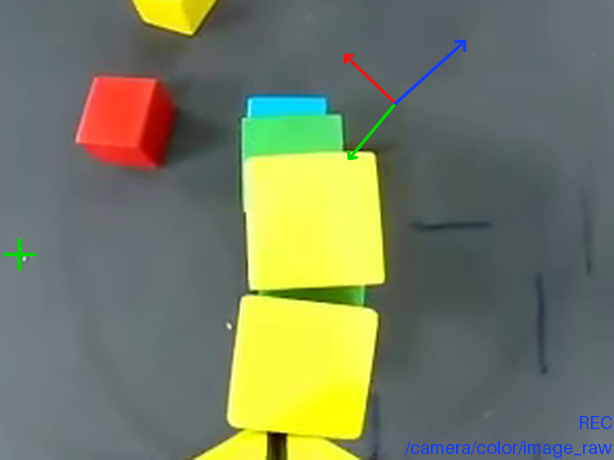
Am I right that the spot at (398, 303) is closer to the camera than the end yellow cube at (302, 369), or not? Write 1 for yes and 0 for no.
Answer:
0
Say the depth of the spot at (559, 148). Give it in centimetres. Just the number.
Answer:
19.3
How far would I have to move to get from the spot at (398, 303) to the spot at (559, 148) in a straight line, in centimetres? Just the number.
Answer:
11.4
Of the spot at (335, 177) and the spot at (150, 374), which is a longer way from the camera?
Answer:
spot at (150, 374)
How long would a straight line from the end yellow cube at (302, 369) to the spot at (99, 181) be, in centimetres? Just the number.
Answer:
14.3
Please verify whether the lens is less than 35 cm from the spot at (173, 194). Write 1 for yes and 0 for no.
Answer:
1
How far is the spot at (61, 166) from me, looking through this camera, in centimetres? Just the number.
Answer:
18.8
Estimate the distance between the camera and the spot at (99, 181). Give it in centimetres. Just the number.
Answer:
18.7
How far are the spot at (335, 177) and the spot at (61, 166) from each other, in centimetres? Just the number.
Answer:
15.3
